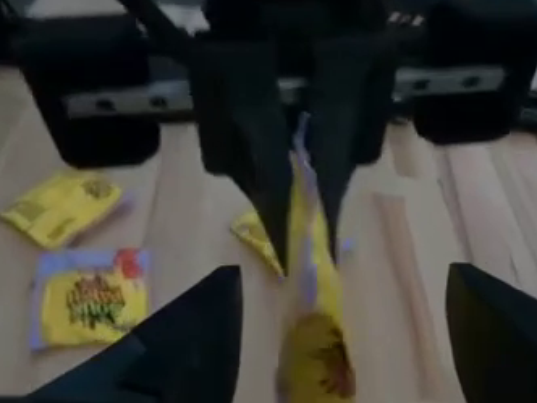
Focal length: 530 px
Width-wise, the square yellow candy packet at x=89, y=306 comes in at 79 mm.
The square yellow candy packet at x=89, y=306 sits 363 mm from the camera.
